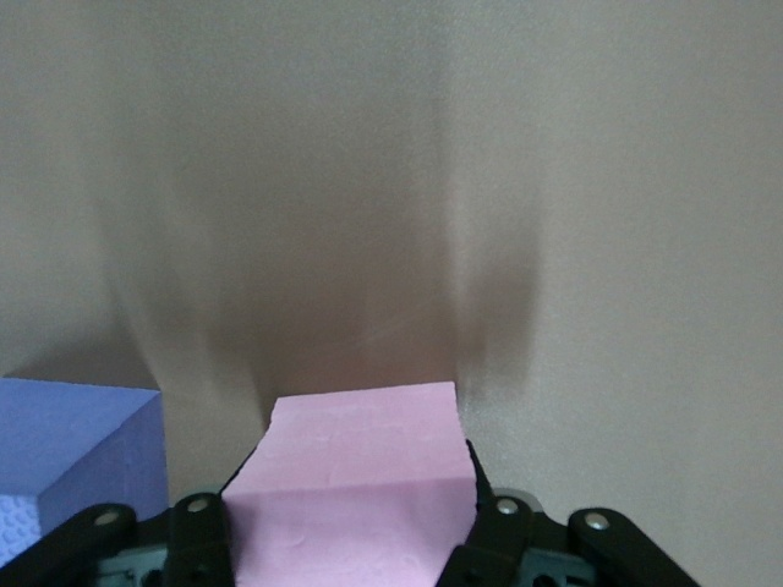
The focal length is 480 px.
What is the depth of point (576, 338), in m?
0.160
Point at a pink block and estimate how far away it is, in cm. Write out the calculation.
Location: (355, 492)
Edges: (226, 503), (473, 481)
Size in the image = sqrt((473 - 226)^2 + (503 - 481)^2) = 248 px
Actual size: about 6.1 cm
Depth = focal length * actual size / size in the image = 480 * 6.1 / 248 = 11.8 cm
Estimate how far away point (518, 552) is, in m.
0.093
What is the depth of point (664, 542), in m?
0.178
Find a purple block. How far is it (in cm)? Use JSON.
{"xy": [82, 446], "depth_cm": 13.4}
